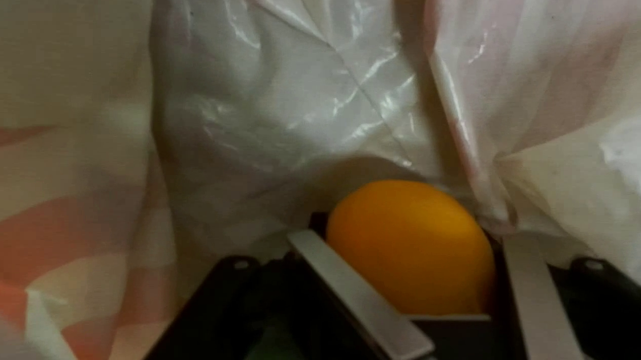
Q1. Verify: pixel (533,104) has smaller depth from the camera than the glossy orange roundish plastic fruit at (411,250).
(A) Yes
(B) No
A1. (B)

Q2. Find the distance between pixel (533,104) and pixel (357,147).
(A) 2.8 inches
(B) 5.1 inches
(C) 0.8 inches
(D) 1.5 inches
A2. (A)

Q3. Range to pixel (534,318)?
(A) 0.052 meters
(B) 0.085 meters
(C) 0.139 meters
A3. (B)

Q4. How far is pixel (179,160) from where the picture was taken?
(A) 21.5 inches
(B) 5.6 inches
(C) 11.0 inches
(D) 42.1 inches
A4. (B)

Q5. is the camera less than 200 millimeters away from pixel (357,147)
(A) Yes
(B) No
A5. (A)

